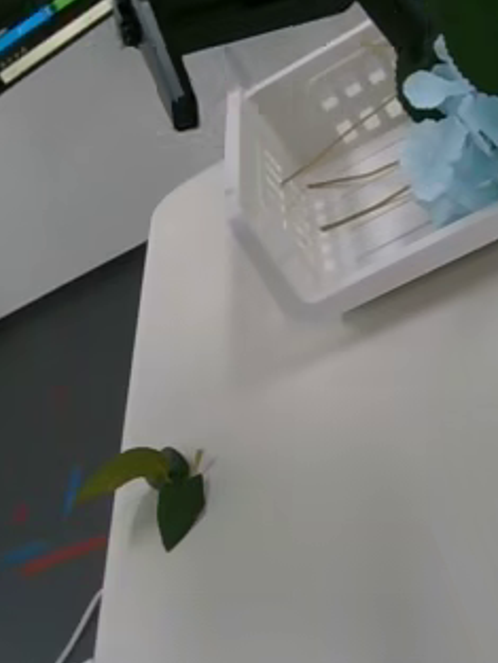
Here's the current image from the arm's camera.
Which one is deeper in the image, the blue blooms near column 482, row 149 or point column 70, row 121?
Point column 70, row 121
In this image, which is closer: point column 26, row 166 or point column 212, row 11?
Point column 212, row 11
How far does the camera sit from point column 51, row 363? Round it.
2.6 metres
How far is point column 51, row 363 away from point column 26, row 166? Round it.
0.6 metres
